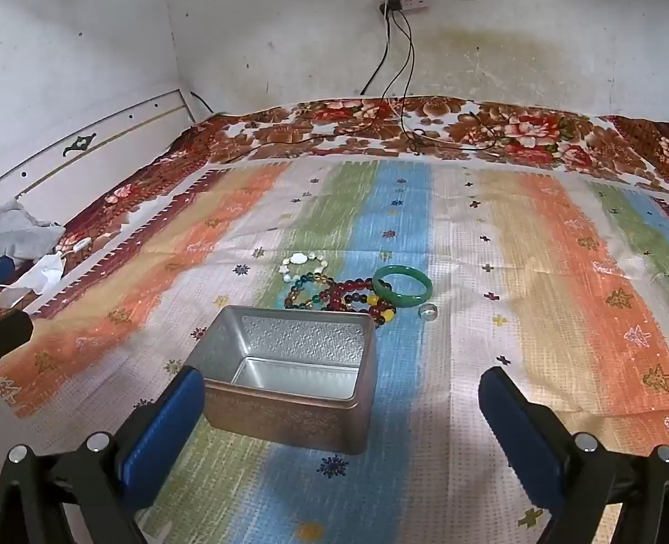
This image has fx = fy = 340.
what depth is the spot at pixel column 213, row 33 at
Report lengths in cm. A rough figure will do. around 109 cm
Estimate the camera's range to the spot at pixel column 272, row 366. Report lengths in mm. around 323 mm
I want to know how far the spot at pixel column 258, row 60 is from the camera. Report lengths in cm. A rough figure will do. around 113 cm
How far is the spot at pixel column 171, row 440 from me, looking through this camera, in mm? around 78 mm
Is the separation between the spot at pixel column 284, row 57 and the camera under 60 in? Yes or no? yes
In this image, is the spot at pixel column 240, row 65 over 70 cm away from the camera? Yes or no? yes
